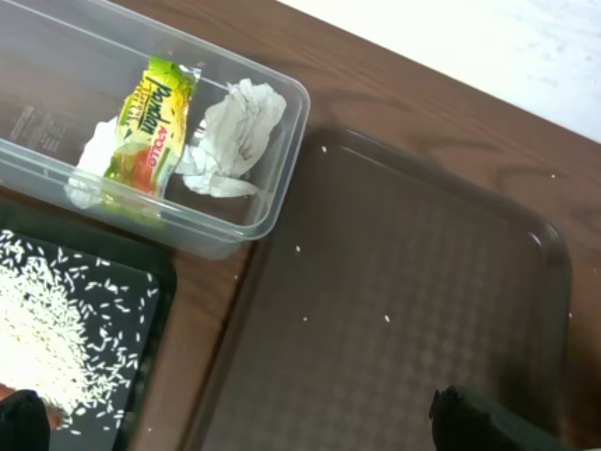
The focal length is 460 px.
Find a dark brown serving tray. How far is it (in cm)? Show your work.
Location: (406, 298)
Edges: (236, 307), (555, 424)
Apparent size = sqrt((555 - 236)^2 + (424 - 307)^2) = 340 px
Real size ≈ 30.6 cm
Depth = focal length * real size / apparent size = 460 * 30.6 / 340 = 41.4 cm
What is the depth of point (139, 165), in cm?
35.4
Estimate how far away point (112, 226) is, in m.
0.374
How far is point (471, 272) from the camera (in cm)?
43.1
